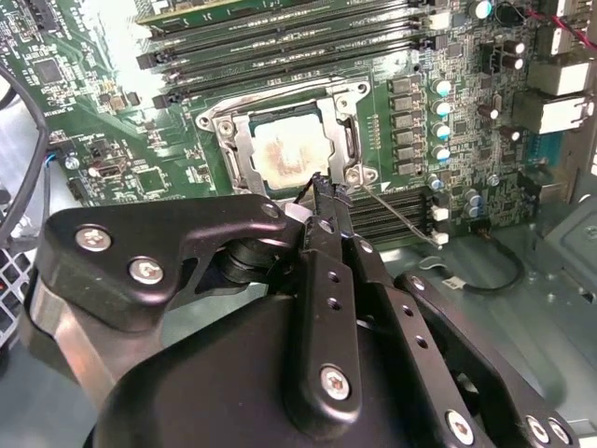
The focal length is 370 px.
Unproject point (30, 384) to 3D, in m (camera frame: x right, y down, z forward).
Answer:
(-0.169, 0.103, 0.233)

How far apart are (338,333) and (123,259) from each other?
4.4 cm

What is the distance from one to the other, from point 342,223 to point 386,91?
4.47 inches

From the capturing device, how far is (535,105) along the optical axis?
201 mm

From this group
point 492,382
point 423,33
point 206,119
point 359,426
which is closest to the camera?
point 359,426

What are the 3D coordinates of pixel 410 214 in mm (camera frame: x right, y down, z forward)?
(79, -6, 255)

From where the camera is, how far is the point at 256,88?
20.8cm

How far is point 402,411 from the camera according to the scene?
0.071 metres

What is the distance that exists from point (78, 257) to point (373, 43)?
0.615 ft

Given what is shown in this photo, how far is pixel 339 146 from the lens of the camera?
222mm

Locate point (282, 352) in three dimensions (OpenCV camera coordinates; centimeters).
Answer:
(-0.3, 2.5, 7.2)

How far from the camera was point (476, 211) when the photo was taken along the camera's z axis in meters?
0.251

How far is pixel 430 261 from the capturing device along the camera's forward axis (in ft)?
0.837

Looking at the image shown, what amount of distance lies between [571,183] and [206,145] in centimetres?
22.1

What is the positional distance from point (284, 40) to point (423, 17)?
0.235 feet

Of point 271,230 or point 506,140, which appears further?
point 506,140

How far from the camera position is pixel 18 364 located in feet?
0.821

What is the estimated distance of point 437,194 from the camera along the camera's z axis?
237 millimetres

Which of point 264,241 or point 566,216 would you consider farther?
point 566,216

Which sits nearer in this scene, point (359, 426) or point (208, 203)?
point (359, 426)

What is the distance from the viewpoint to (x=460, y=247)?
0.263 metres

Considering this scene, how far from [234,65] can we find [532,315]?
0.215 metres

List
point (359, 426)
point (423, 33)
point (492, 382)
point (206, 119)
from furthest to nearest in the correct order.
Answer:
point (206, 119)
point (423, 33)
point (492, 382)
point (359, 426)
